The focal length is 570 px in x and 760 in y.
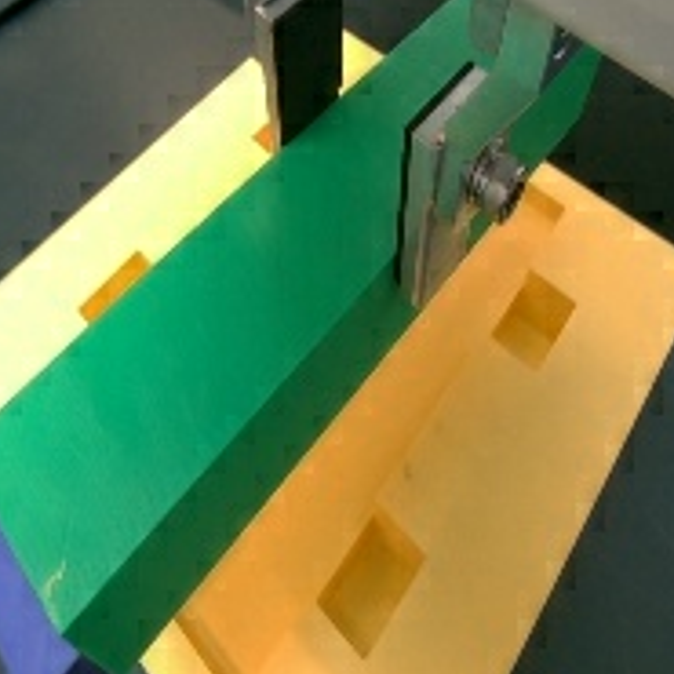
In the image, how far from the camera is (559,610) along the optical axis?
9.22 inches

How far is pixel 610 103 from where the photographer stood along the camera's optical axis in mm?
293

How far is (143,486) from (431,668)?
11.1 cm

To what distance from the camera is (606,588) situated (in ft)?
0.777

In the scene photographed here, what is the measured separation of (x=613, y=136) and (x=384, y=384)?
0.571 feet

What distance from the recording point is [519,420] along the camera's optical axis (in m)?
0.210

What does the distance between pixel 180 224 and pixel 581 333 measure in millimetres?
175

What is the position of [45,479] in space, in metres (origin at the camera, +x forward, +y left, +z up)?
(0.104, 0.054, -0.020)

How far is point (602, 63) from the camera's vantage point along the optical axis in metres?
0.286

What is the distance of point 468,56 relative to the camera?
160 mm

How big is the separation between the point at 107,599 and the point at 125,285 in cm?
16.7

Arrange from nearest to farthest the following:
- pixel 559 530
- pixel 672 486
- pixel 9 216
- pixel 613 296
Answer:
pixel 559 530
pixel 613 296
pixel 672 486
pixel 9 216

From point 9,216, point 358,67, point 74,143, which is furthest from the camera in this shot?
point 74,143

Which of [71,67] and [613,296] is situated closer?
[613,296]

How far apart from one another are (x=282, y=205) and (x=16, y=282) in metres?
0.168

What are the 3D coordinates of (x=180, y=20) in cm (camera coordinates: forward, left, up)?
(41.3, 11.5, 17.5)

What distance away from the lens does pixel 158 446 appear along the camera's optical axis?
0.108m

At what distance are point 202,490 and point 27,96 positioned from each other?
362 millimetres

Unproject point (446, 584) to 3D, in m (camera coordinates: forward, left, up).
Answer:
(0.185, -0.035, -0.060)

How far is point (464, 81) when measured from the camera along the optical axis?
0.109m

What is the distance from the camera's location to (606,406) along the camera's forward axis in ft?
0.691

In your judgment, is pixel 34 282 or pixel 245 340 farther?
pixel 34 282

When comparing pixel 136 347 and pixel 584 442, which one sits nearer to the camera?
pixel 136 347
